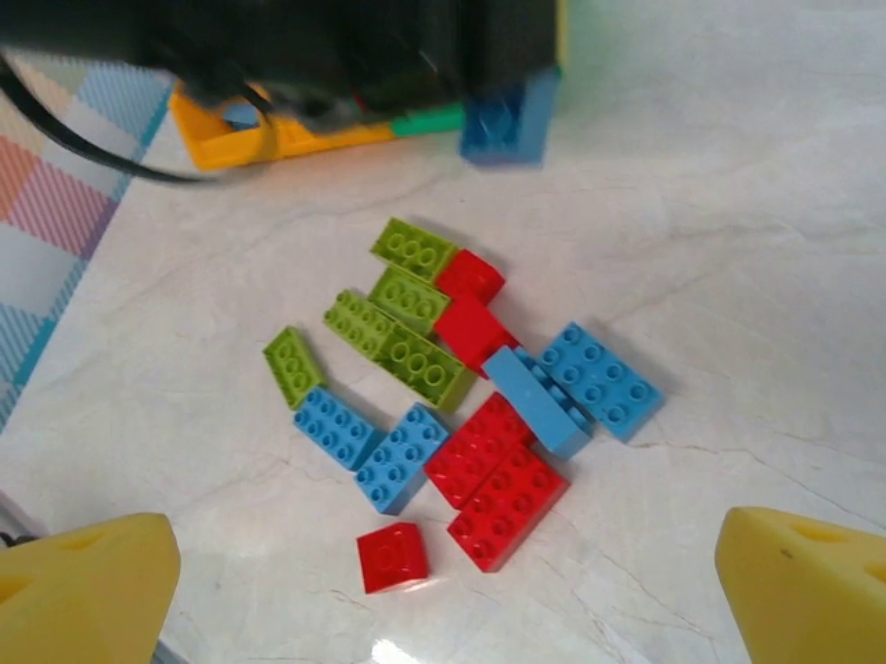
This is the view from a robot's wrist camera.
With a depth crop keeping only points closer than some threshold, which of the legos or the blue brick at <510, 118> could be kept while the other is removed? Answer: the blue brick
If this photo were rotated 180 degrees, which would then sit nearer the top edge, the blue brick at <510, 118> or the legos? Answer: the legos
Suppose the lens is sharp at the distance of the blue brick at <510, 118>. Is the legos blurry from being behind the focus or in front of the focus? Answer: behind the focus
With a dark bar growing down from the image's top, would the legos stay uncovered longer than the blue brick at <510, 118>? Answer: yes
